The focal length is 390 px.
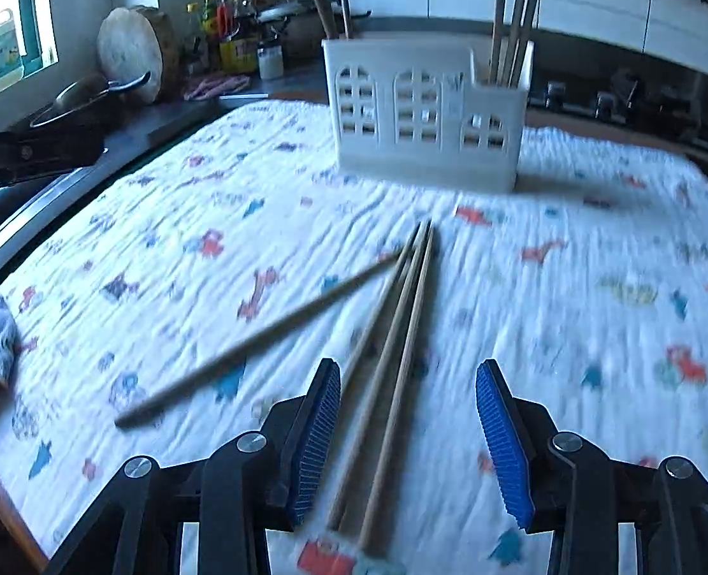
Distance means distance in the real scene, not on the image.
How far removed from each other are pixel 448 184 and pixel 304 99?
43.5 centimetres

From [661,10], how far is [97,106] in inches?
59.93

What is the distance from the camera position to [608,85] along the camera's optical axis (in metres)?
0.794

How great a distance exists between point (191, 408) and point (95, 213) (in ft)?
1.125

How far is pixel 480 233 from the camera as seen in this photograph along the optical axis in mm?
302

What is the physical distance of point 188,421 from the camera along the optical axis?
20.4cm

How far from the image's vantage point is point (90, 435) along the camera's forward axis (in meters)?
0.196

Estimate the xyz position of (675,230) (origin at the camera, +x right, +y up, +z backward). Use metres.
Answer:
(0.318, 0.055, -0.291)

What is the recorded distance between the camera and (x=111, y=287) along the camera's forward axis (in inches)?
11.84

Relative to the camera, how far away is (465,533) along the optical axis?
0.478 feet

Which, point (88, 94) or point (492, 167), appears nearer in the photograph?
point (492, 167)

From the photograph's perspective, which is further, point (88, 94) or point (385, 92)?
point (88, 94)

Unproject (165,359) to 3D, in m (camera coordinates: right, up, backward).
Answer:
(-0.128, -0.048, -0.240)

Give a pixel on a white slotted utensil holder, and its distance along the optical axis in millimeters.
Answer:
(424,131), 338 millimeters

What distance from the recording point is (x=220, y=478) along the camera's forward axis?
6.8cm

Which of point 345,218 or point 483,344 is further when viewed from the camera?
point 345,218

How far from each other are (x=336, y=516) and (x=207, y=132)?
596mm

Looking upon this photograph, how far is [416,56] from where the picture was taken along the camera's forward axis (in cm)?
29.1
